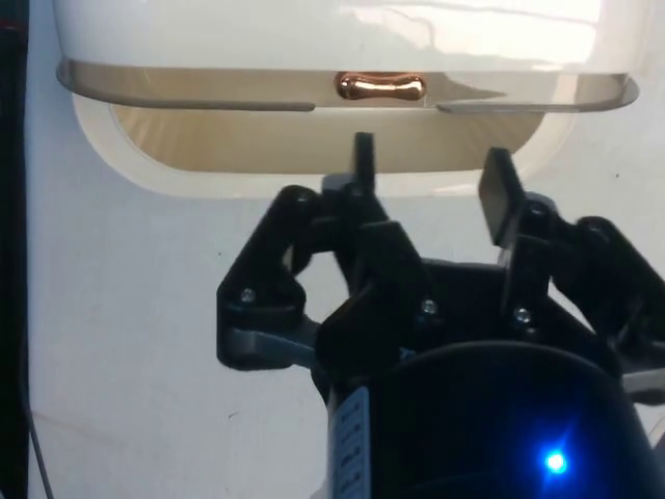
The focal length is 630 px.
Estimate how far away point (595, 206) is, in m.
0.664
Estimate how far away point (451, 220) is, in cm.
65.3
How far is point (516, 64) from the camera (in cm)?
32.1
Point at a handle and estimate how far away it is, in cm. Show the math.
Position in the image: (381, 85)
Edges: (336, 86), (425, 86)
Size in pixels = 425 − 336 = 89 px
Real size ≈ 4.6 cm
Distance from the camera = focal length × real size / size in pixels = 630 × 4.6 / 89 = 32.6 cm
